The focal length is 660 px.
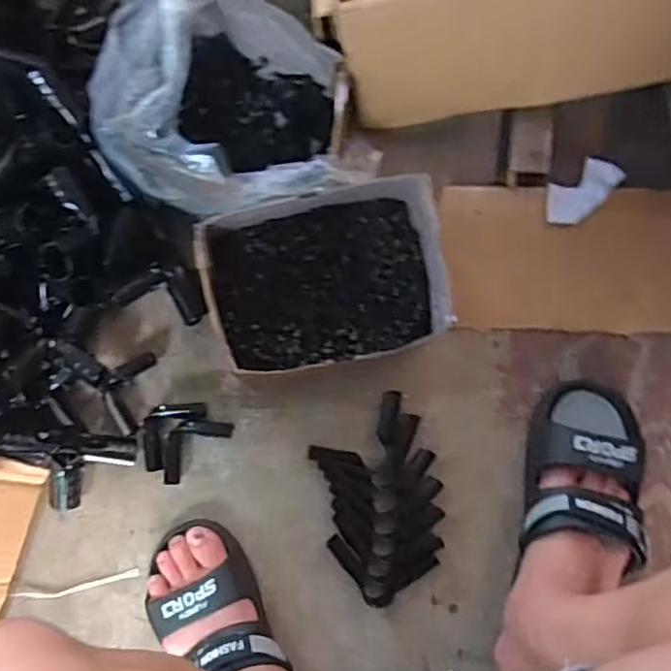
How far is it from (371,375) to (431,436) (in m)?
0.086

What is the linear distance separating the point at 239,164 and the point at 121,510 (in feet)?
1.236

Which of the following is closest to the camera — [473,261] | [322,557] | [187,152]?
[187,152]

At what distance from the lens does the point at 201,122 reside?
667 mm

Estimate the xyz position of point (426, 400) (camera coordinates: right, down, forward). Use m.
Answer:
(0.088, 0.069, 0.679)

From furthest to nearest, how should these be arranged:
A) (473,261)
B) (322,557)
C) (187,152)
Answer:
(473,261)
(322,557)
(187,152)

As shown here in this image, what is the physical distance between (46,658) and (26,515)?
398 mm

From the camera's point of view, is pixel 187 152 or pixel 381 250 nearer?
pixel 187 152

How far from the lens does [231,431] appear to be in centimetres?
65.9

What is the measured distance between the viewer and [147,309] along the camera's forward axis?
26.60 inches

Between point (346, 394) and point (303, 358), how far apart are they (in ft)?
0.247

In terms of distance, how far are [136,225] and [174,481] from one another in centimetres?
25.1

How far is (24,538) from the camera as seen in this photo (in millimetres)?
606

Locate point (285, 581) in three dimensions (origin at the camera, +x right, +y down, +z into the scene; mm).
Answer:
(-51, 253, 647)

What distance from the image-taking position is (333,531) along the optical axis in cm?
64.8

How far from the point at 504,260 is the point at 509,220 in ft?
0.129

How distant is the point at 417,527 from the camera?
0.640 metres

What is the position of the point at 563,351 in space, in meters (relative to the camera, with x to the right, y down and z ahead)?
(0.226, 0.021, 0.707)

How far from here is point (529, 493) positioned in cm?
67.5

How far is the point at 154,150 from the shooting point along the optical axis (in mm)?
559

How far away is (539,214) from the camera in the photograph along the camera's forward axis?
719 millimetres

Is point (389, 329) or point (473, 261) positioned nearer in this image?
point (389, 329)
